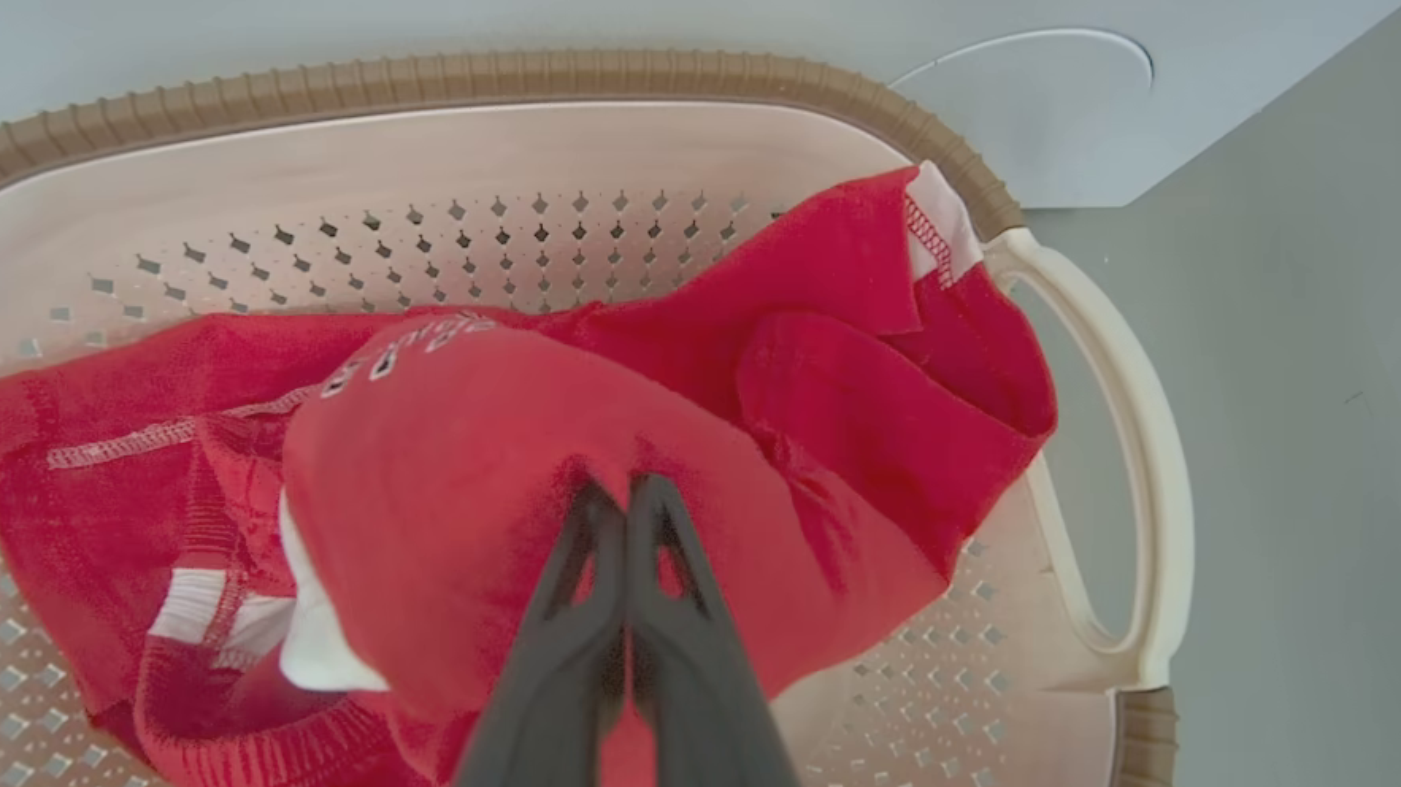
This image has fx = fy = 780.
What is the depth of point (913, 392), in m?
0.190
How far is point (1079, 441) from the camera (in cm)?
32.8
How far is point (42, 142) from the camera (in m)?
0.179
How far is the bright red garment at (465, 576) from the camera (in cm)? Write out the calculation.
Real span ≈ 26.2 cm
Edge pixels: (83, 693), (1051, 398)
Span in pixels = √((1051 - 83)² + (693 - 398)²) = 1012 px
Distance from the camera = focal length · real span / span in pixels = 780 · 26.2 / 1012 = 20.2 cm
